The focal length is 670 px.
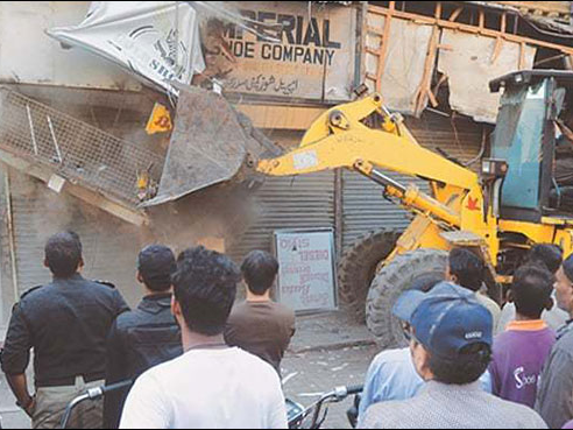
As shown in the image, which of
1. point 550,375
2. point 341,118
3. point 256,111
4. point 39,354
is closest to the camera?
point 550,375

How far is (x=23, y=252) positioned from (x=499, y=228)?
4229 mm

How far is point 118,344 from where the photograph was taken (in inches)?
107

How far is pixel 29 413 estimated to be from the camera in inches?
122

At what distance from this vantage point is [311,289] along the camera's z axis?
8.25 metres

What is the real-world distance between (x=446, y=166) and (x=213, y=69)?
8.16 ft

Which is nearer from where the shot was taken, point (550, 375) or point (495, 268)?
point (550, 375)

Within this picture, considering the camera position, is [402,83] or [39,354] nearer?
[39,354]

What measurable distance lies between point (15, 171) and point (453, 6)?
6.17 m

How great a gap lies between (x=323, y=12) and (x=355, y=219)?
2.71 meters

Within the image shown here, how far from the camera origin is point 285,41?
7953 millimetres

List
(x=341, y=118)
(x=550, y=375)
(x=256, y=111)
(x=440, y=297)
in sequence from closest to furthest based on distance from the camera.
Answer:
(x=440, y=297), (x=550, y=375), (x=341, y=118), (x=256, y=111)

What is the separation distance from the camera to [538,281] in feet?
8.65

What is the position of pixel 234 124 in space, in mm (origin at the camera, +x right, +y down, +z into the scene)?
(-459, -813, 6099)

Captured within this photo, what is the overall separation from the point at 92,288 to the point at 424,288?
59.6 inches

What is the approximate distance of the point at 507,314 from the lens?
3.31 meters

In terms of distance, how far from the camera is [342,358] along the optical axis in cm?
655

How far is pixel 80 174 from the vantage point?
646 cm

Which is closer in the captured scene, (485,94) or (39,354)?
(39,354)

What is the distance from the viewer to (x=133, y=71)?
4.36 metres

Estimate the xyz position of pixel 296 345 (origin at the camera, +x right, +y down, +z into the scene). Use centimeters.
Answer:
(11, 135, 699)

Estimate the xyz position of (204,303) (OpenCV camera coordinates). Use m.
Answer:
(-0.24, 0.26, 2.00)

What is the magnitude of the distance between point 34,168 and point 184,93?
56.6 inches
